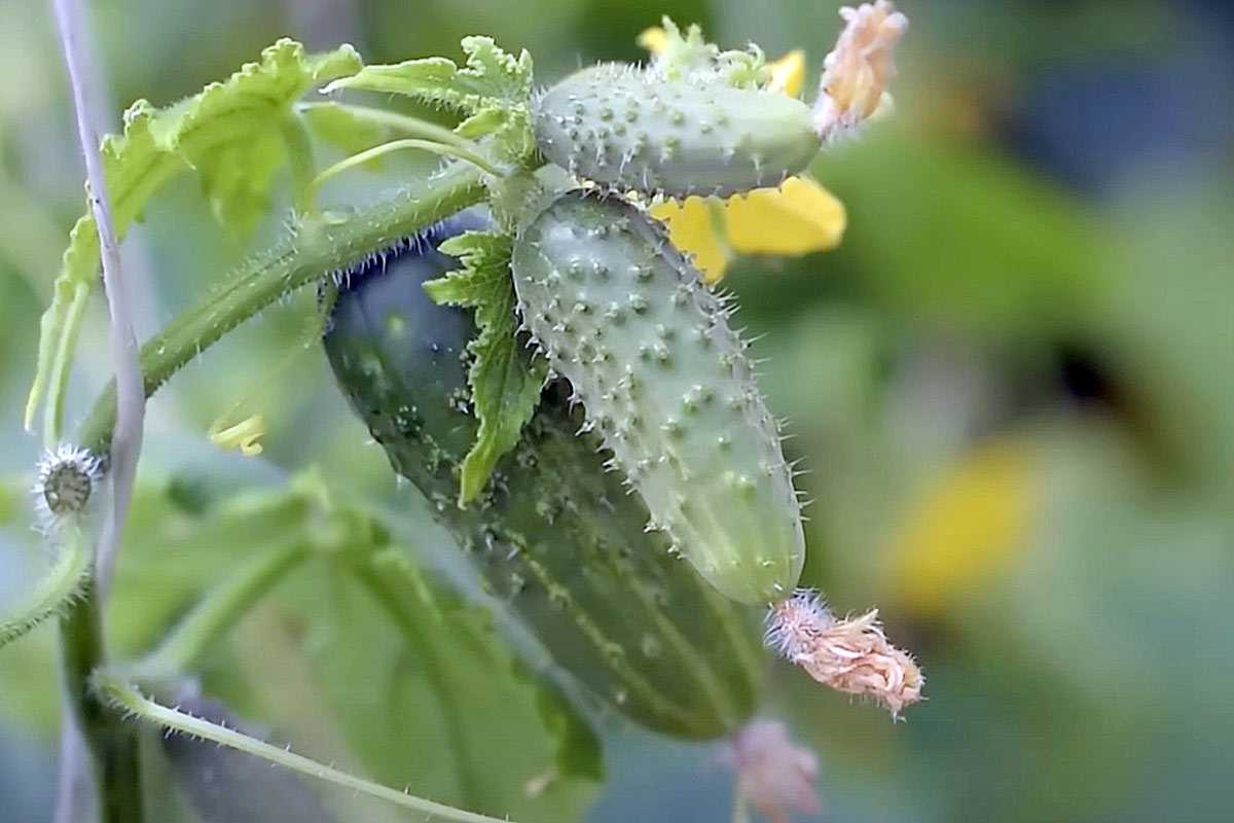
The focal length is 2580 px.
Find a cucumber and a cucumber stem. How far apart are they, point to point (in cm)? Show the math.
Cucumber: pixel (543, 513), depth ≈ 41.1 cm
Cucumber stem: pixel (289, 276), depth ≈ 39.1 cm
Difference in the image plane ≈ 5.3 cm
Depth difference = 41.1 - 39.1 = 2.0 cm
Total distance = √(difference in the image plane² + depth difference²) = √(5.3² + 2.0²) = 5.7 cm
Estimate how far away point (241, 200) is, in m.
0.431
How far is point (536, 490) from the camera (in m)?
0.408
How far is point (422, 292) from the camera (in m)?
0.405
